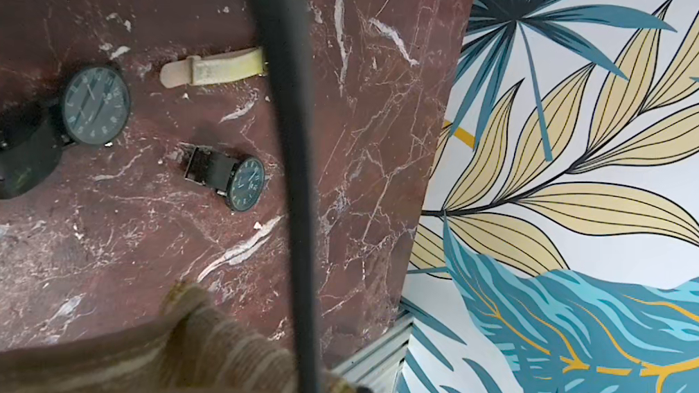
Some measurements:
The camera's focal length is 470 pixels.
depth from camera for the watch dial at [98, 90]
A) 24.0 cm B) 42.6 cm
A
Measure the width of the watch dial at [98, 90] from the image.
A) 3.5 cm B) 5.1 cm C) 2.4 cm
A
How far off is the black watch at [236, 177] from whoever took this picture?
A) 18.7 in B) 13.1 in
B
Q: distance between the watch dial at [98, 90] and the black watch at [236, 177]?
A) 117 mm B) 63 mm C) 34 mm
A
